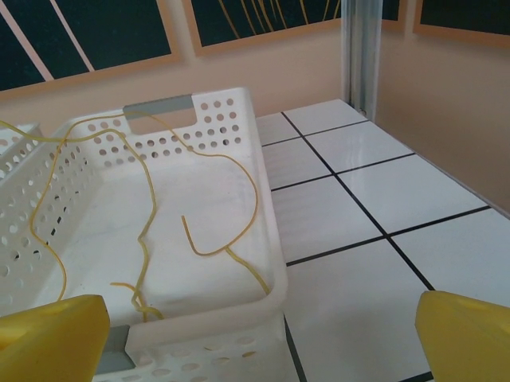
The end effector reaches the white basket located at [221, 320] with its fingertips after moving 1.5 centimetres to the left, 2.5 centimetres down and 1.9 centimetres forward.
